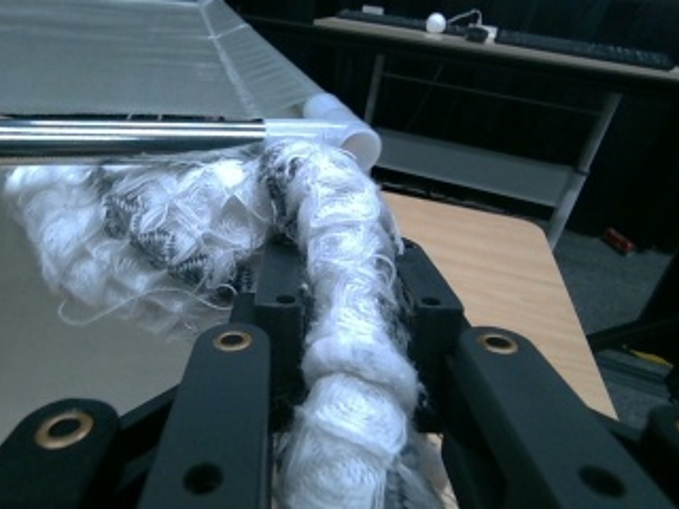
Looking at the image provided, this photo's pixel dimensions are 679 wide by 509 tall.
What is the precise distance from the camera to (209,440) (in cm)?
5.2

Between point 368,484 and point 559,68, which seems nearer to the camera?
point 368,484

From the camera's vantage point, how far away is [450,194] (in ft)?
5.738

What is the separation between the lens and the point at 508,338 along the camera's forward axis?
2.99 inches

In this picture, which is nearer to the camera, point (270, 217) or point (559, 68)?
point (270, 217)

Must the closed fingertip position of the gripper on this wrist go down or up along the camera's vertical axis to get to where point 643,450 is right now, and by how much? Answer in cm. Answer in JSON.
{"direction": "down", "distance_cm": 1.9}

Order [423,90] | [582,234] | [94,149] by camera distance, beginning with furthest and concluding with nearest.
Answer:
[582,234]
[423,90]
[94,149]

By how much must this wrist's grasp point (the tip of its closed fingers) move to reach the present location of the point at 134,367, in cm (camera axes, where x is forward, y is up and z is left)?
(17.1, -6.6, 13.0)

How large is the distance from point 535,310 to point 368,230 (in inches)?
13.99

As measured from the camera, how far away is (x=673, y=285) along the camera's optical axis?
1.222m

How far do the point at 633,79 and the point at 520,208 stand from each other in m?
0.670

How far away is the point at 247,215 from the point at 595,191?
208.1cm

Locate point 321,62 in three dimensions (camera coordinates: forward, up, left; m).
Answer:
(1.707, 0.713, 0.070)

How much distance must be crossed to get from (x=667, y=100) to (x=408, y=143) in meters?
0.805

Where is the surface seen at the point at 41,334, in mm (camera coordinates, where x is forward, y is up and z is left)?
(295, -54, 202)

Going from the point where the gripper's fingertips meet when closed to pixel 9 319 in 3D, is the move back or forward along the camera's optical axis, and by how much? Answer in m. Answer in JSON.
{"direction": "forward", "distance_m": 0.188}

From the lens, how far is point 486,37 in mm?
1259

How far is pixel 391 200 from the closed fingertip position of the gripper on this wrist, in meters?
0.459

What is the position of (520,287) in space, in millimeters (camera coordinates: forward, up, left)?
(433, -30, -164)

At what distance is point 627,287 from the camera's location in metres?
1.734

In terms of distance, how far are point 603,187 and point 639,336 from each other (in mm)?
835

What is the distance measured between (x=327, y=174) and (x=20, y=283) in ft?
1.130

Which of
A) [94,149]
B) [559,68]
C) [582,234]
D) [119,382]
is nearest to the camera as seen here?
[94,149]

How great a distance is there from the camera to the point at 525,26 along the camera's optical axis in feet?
4.863

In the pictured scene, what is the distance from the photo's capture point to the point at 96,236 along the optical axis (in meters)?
0.120

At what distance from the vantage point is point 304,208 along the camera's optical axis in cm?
9.4

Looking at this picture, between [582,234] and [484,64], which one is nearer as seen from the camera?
[484,64]
